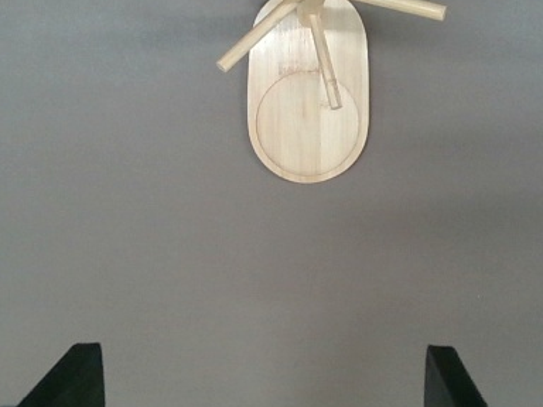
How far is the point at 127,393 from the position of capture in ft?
2.368

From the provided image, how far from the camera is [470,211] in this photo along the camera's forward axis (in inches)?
25.26

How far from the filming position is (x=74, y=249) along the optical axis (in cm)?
67.9

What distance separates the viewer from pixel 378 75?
0.611 m

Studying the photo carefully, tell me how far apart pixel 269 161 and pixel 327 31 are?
0.524ft

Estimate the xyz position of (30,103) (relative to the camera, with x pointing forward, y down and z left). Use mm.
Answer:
(640, -116, 278)

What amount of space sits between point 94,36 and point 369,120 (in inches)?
12.90

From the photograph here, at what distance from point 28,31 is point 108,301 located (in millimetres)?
332

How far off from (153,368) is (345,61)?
1.466ft

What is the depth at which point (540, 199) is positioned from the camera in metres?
0.633

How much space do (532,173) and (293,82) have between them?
0.982 feet

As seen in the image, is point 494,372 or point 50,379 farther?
point 494,372

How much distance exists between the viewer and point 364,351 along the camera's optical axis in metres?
0.691

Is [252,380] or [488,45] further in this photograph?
[252,380]

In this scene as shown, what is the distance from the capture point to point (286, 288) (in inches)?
26.65

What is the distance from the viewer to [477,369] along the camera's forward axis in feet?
2.259

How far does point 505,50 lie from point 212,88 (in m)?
0.335

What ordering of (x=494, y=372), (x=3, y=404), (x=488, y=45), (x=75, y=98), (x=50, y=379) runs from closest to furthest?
(x=50, y=379), (x=488, y=45), (x=75, y=98), (x=494, y=372), (x=3, y=404)

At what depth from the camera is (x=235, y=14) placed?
0.604 m

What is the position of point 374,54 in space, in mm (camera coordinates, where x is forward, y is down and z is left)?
(606, -169, -116)

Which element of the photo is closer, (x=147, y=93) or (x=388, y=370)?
(x=147, y=93)

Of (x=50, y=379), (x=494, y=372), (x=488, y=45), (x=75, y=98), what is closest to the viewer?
(x=50, y=379)

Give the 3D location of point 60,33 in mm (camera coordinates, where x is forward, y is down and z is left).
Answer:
(619, -193, 239)
